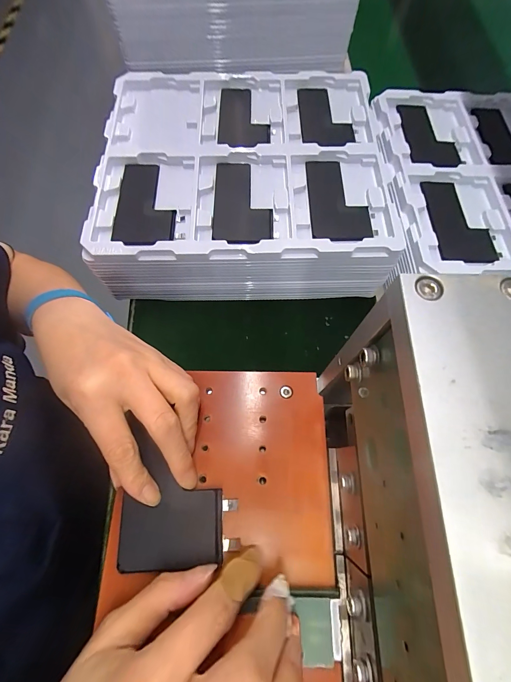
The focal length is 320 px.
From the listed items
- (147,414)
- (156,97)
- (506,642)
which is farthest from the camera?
(156,97)

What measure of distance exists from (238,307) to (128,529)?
0.839ft

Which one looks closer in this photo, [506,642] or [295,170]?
[506,642]

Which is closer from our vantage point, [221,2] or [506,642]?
[506,642]

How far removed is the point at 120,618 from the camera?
161mm

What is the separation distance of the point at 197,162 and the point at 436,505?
376mm

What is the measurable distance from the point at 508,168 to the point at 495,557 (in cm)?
44.7

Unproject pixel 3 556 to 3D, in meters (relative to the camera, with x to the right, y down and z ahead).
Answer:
(-0.147, 0.126, 0.185)

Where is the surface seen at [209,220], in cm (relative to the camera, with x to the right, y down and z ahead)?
(-4.7, -12.3, 32.4)

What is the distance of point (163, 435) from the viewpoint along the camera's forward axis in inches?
7.30

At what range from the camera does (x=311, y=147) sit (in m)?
0.354

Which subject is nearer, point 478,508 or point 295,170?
point 478,508

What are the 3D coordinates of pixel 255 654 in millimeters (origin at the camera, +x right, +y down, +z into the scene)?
(0, 134, 135)

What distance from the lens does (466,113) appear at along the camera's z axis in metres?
0.407

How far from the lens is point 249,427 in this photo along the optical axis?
224 millimetres

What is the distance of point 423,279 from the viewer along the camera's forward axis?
0.110 m

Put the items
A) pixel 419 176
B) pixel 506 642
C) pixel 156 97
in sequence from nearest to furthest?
pixel 506 642 → pixel 419 176 → pixel 156 97

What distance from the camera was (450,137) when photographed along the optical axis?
39.1cm

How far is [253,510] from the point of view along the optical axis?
7.99 inches

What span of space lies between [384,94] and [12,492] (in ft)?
1.833

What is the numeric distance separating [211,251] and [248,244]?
0.122 feet

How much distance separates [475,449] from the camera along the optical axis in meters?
0.090

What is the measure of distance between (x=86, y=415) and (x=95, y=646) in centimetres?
11.1
